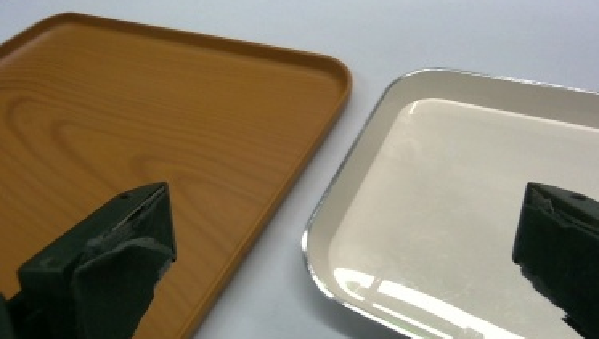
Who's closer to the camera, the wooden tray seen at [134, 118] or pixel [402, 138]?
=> pixel [402, 138]
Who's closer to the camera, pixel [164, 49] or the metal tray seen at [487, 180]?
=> the metal tray seen at [487, 180]
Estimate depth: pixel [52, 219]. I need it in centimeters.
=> 21.5 centimeters
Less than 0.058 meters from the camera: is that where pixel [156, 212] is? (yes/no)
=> no
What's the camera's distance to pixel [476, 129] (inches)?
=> 7.7 inches
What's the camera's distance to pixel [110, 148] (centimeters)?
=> 24.5 centimeters
